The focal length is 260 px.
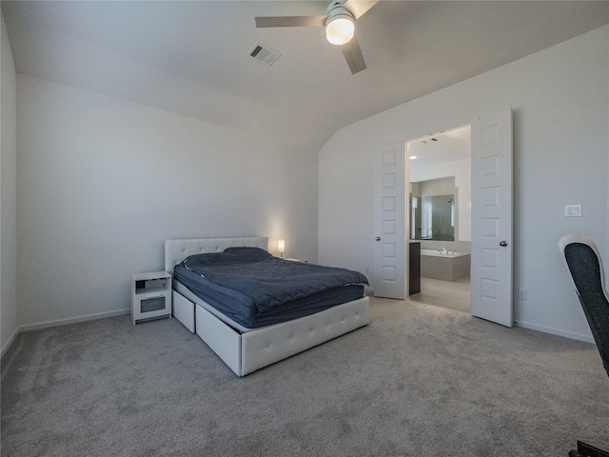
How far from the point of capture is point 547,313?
2799mm

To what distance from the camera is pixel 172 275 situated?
3.46m

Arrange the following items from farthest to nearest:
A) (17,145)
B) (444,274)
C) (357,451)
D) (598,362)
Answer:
(444,274)
(17,145)
(598,362)
(357,451)

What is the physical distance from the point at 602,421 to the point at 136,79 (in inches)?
195

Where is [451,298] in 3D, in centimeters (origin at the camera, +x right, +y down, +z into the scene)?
(231, 110, 416)

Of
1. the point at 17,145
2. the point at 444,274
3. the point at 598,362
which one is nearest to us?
the point at 598,362

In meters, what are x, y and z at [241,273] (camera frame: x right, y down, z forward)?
(-0.71, 0.51, 2.97)

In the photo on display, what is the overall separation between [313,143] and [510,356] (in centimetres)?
436

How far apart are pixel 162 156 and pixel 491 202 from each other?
13.9ft

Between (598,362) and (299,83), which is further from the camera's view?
(299,83)

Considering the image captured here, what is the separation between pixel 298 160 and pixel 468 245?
15.2ft

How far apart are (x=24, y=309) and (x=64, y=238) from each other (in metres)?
0.80

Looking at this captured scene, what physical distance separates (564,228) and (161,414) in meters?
3.84

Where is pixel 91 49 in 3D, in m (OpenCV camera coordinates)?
(-2.16, -1.82, 2.69)

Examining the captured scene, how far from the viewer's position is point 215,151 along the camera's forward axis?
4145 mm

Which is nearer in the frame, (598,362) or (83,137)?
(598,362)

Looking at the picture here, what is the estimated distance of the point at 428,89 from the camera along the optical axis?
3621mm

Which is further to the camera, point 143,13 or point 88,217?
point 88,217

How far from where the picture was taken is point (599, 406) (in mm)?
1650

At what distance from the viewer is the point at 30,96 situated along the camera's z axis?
9.24 ft

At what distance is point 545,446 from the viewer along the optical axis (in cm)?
136

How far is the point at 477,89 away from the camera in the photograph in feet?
10.9

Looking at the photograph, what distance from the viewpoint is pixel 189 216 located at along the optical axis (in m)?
3.90
